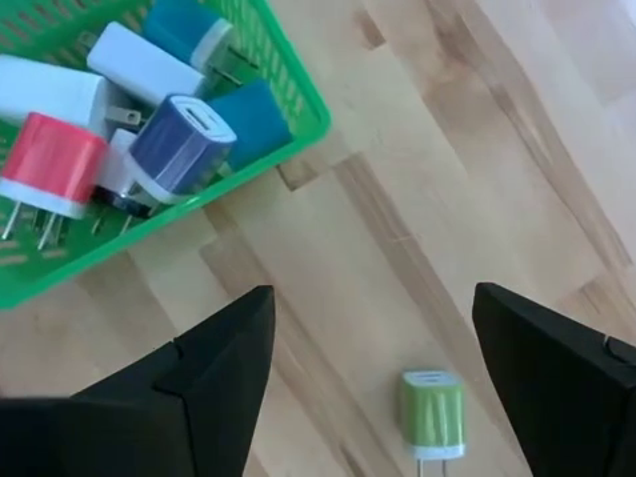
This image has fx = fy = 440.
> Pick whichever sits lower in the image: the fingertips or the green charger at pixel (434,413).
In the image, the green charger at pixel (434,413) appears lower than the fingertips.
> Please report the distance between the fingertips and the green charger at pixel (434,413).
The fingertips are 4.8 inches from the green charger at pixel (434,413).
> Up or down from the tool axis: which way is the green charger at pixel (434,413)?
In the end effector's frame, pointing straight at the green charger at pixel (434,413) requires the gripper to move down.
